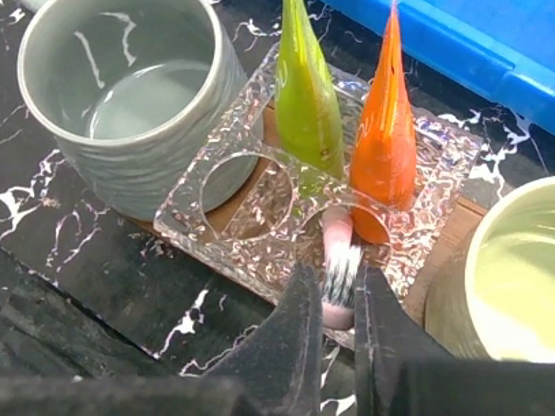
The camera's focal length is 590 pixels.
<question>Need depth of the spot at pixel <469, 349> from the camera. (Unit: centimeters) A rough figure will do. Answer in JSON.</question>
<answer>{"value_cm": 22}</answer>
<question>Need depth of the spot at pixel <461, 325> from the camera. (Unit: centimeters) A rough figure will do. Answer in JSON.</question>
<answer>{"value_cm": 22}</answer>
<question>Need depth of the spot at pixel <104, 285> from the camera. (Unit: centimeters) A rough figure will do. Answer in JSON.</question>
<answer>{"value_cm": 35}</answer>
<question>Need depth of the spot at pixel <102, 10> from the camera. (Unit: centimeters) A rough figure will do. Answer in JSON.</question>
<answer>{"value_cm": 30}</answer>
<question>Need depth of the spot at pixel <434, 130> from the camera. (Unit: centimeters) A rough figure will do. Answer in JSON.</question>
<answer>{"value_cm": 24}</answer>
